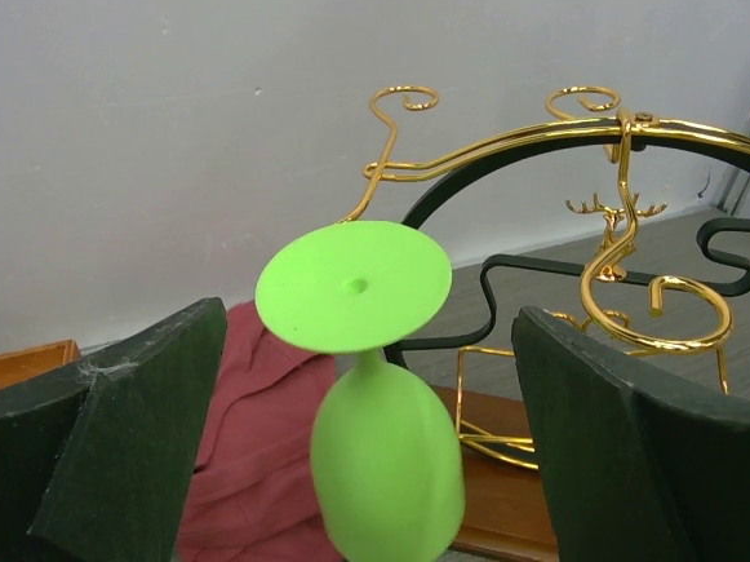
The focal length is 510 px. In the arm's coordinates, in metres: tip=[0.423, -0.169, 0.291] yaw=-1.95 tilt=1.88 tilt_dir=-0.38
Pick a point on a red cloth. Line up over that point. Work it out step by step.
Red cloth: at (251, 510)
Where the gripper would land: (367, 345)
Gap right in the picture ≈ -0.079 m
Gap up in the picture ≈ 0.079 m, after correcting for the viewing angle (in raw pixels, the point is below the landing spot)
Picture right, in the arm's axes = (cos(yaw), sin(yaw)) = (cos(-1.95), sin(-1.95)) = (-0.370, -0.929)
Picture up, in the arm's axes = (-sin(yaw), cos(yaw)) = (0.929, -0.370)
Move = gap right × picture right + gap up × picture up = -0.079 × (-0.370, -0.929) + 0.079 × (0.929, -0.370) = (0.103, 0.044) m
Goal = tip + move = (0.423, -0.169) + (0.103, 0.044) = (0.526, -0.125) m
Distance to move = √(0.103² + 0.044²) = 0.112 m
Lined up already (within 0.02 m)? 0.112 ≥ 0.02, so no
